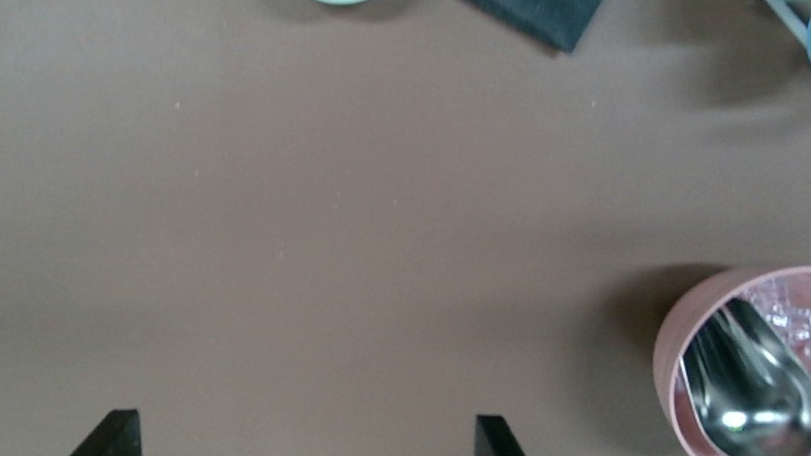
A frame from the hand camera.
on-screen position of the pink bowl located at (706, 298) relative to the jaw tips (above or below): Above.
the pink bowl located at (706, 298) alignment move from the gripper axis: 30.5cm to the right, then 3.8cm down.
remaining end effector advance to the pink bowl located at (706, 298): 29.1cm.
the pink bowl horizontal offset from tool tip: 30.5cm to the right.
